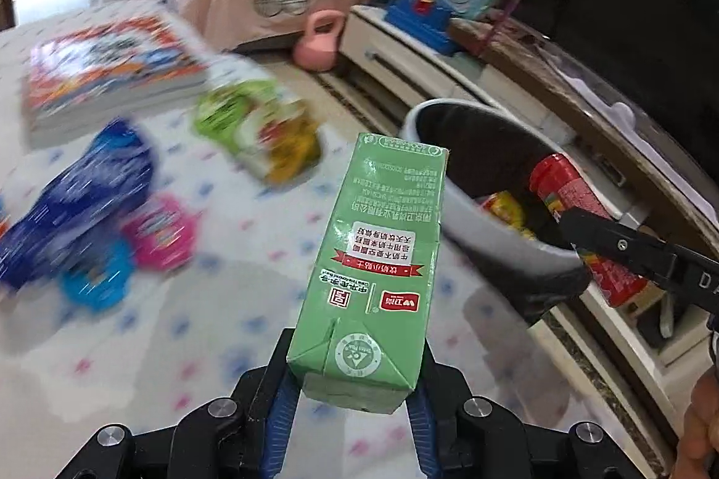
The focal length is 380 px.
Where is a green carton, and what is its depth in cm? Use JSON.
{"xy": [357, 343], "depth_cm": 8.7}
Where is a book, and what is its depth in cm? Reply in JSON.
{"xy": [90, 76], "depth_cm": 24.6}
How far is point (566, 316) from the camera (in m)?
0.897
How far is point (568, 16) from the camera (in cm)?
82.2
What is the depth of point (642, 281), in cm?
13.1
